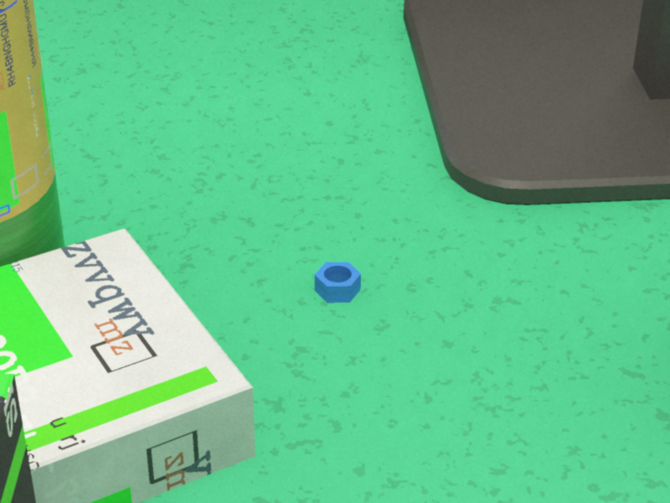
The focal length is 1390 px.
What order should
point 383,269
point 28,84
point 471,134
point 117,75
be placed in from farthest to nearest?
point 117,75 → point 471,134 → point 383,269 → point 28,84

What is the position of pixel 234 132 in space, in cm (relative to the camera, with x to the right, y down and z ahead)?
(-3.8, -4.5, 52.3)

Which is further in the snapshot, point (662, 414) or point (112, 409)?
point (662, 414)

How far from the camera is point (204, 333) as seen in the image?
384 millimetres

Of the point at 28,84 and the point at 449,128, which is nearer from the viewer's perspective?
the point at 28,84

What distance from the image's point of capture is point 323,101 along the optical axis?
21.37 inches

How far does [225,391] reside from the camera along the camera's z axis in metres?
0.365

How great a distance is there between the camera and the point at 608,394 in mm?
406

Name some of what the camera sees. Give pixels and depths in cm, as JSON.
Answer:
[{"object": "nut", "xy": [337, 282], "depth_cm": 44.8}]

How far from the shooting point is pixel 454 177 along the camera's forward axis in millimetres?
492

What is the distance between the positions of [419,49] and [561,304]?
6.28 inches

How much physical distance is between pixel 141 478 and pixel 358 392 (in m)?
0.073

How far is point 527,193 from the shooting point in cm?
48.0

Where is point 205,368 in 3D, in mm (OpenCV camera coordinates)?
(-35, 31, 372)

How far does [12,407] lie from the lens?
31.0 cm

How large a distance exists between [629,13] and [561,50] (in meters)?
0.047

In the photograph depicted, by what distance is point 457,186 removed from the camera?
1.622 feet

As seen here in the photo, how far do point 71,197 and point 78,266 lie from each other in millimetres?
83
